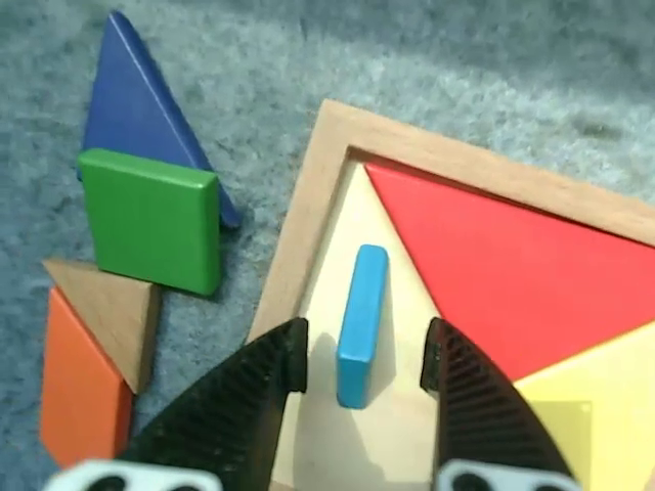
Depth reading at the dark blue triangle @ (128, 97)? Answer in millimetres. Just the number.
125
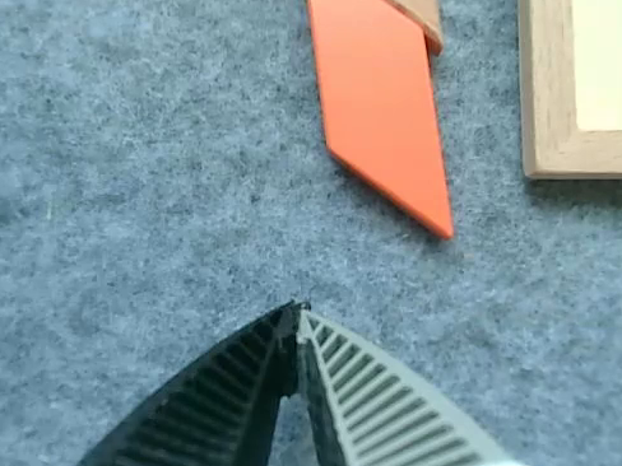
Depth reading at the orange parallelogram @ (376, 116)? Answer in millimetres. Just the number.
127
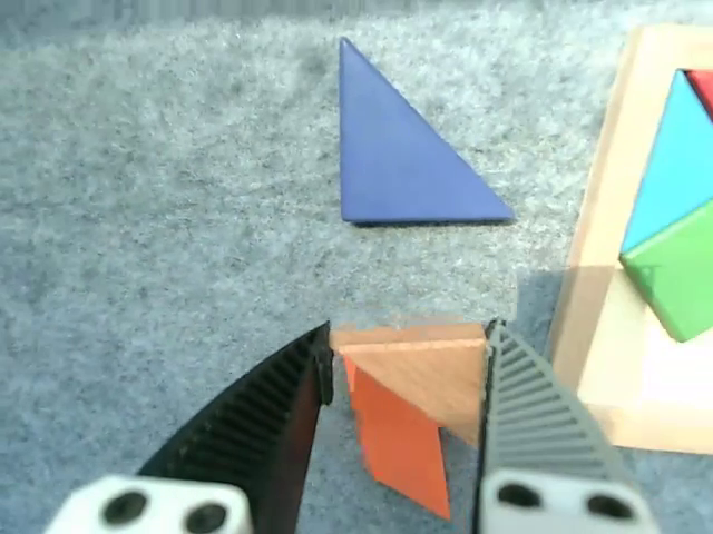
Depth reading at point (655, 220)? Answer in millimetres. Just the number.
136
